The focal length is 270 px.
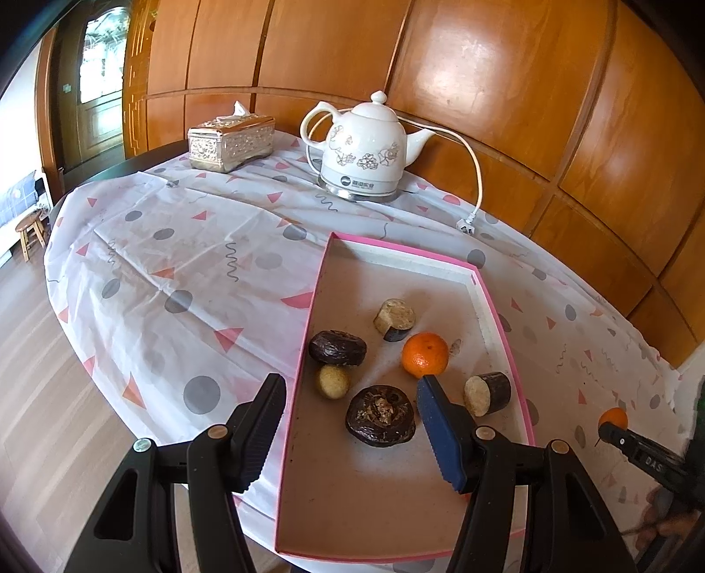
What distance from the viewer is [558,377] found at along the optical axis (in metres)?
0.26

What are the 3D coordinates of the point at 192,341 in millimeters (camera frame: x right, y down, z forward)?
(-133, 29, 199)

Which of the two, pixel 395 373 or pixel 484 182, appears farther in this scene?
pixel 484 182

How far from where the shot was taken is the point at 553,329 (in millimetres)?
329

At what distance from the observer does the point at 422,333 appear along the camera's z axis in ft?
0.70

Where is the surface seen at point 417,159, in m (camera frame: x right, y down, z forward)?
(0.142, -0.308, 0.496)

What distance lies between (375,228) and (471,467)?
337 mm

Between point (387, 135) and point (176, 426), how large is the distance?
46.3 cm

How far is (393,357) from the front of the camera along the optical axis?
231 mm

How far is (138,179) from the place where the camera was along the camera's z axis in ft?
1.28

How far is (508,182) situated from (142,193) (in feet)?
2.32

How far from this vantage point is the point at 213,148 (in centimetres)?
40.6

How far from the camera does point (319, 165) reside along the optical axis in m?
0.49

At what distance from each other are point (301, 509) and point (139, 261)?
0.31 m

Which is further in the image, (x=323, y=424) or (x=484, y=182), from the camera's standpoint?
(x=484, y=182)

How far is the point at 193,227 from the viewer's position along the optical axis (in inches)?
12.20

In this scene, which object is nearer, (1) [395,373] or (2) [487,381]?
(2) [487,381]

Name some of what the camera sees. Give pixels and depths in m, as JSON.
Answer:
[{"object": "silver tissue box", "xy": [231, 141], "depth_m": 0.415}, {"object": "small yellowish fruit", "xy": [333, 381], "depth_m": 0.180}, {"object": "tray", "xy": [500, 325], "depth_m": 0.246}, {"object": "white floral kettle", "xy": [363, 153], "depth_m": 0.381}]
